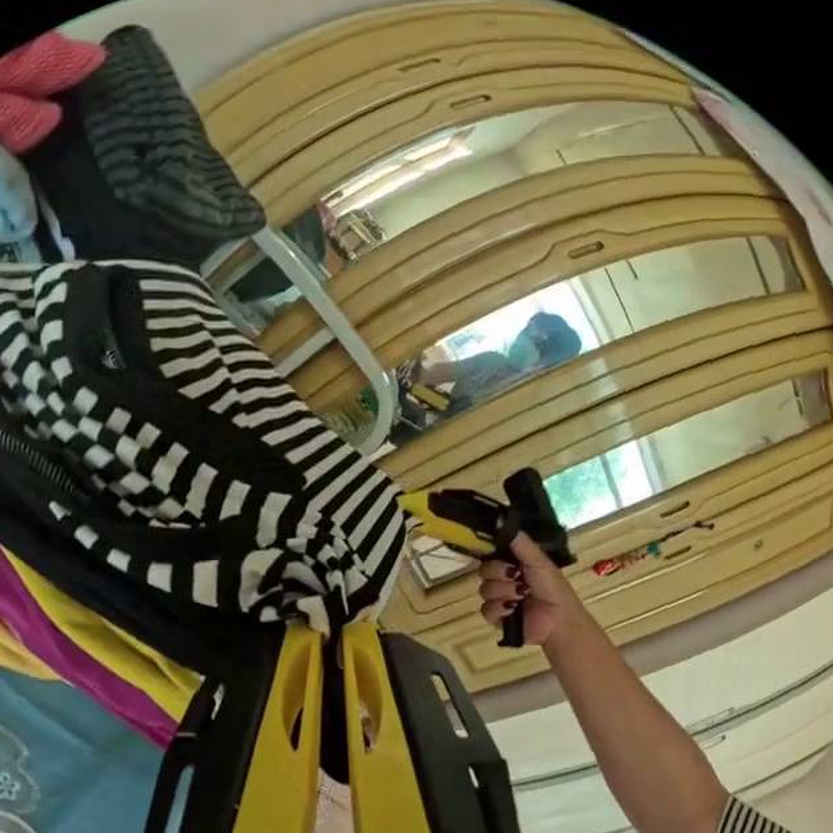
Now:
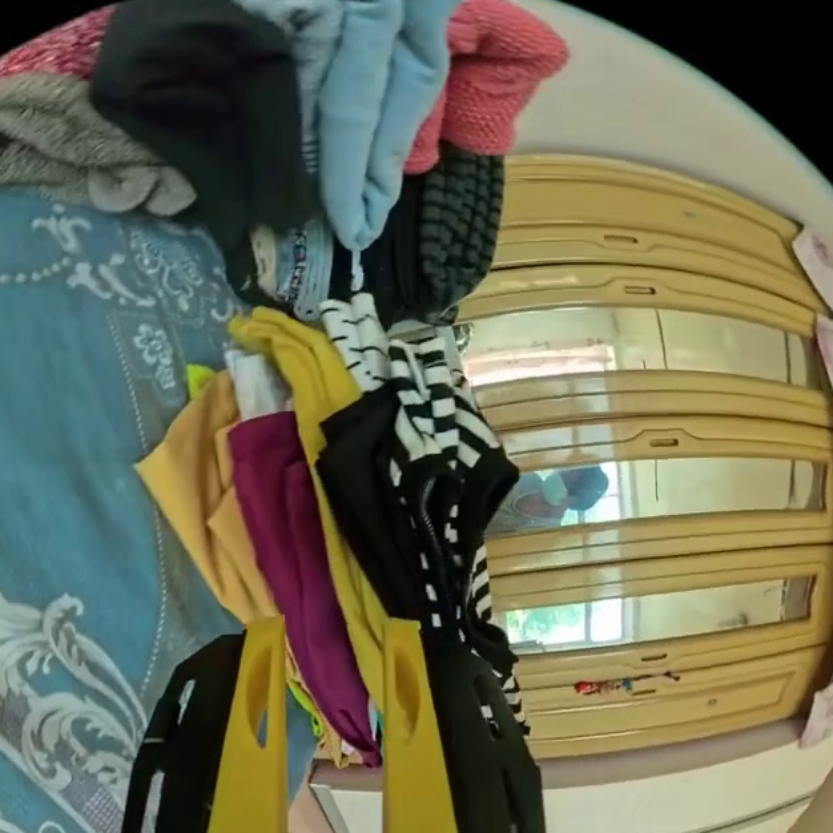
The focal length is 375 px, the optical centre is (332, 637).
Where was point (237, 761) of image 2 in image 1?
moved
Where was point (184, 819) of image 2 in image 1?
on the gripper
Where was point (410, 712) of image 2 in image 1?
moved
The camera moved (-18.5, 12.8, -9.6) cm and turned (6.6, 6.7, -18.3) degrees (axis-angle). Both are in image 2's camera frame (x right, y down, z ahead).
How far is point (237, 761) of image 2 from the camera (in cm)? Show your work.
Match in image 1: it moved, so can't triangulate
Depth by eye ≈ 7.6 cm
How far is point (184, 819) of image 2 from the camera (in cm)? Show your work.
Match in image 1: it moves with the camera, so can't triangulate
Depth by eye ≈ 6.5 cm
